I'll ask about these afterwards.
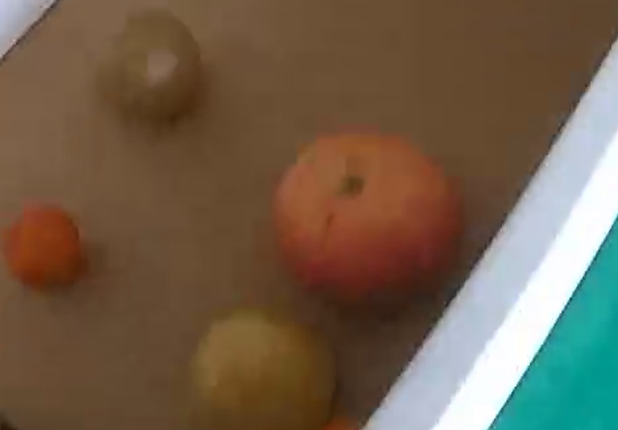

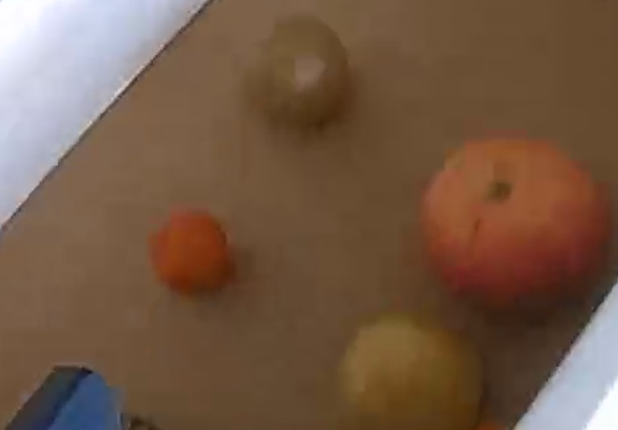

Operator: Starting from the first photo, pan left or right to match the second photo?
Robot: left
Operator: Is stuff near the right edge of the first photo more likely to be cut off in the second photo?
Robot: yes
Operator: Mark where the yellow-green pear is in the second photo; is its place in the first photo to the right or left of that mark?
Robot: left
